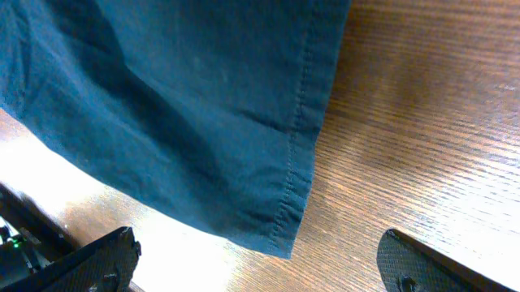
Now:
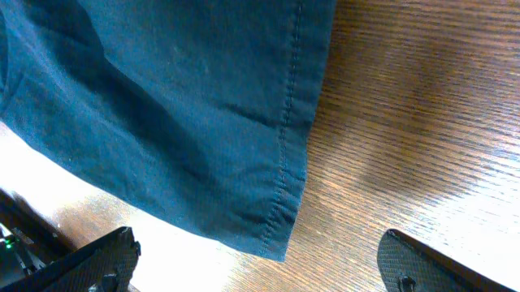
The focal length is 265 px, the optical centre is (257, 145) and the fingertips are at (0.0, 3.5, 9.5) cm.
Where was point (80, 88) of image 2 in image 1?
[101, 93]
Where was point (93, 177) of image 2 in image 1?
[107, 177]
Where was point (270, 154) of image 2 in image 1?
[279, 157]
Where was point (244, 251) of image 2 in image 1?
[252, 248]
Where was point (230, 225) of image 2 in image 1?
[239, 223]
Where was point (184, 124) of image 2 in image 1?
[199, 128]
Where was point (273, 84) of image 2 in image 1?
[285, 93]
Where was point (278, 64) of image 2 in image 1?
[291, 75]
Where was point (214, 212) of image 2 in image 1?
[224, 211]
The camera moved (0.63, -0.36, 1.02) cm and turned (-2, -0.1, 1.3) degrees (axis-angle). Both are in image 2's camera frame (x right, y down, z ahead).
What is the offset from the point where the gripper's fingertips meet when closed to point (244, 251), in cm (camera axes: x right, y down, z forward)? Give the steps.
Match in image 1: (252, 248)
Lens distortion: small
With the camera's turn undone = (252, 248) rotated by (2, 0.1, -1.3) degrees = (255, 238)
Shift in y = 238 - 251 = -13 px
Pixels from centre = 238 - 145 = 93 px
Depth = (focal length * move down - pixels from centre * move ahead) / shift = (265 * (-0.36) - 93 * 1.02) / (-13) = (-95.4 - 94.86) / (-13) = -190.26 / (-13) = 14.6 cm
Right of the camera = (x - centre x) * depth / focal length = (244 - 257) * 14.6 / 265 = -0.7 cm
Down from the camera = (y - centre y) * depth / focal length = (251 - 145) * 14.6 / 265 = 5.8 cm
Offset = (right, down, depth) - fingertips = (-0.7, 5.8, 14.6) - (0.0, 3.5, 9.5) = (-0.7, 2.3, 5.1) cm
Would the fingertips close on that exact spot? no
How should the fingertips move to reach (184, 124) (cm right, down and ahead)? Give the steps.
Match in image 1: (199, 128)
Lens distortion: small
With the camera's turn undone = (199, 128) rotated by (2, 0.1, -1.3) degrees = (199, 120)
Shift in x = 199 - 184 = 15 px
Pixels from centre = 199 - 257 = -58 px
Depth = (focal length * move right - pixels from centre * move ahead) / shift = (265 * 0.63 - (-58) * 1.02) / 15 = (166.95 - (-59.16)) / 15 = 226.11 / 15 = 15.1 cm
Right of the camera = (x - centre x) * depth / focal length = (184 - 257) * 15.1 / 265 = -4.2 cm
Down from the camera = (y - centre y) * depth / focal length = (124 - 145) * 15.1 / 265 = -1.2 cm
Offset = (right, down, depth) - fingertips = (-4.2, -1.2, 15.1) - (0.0, 3.5, 9.5) = (-4.2, -4.7, 5.6) cm
Would the fingertips close on that exact spot? no
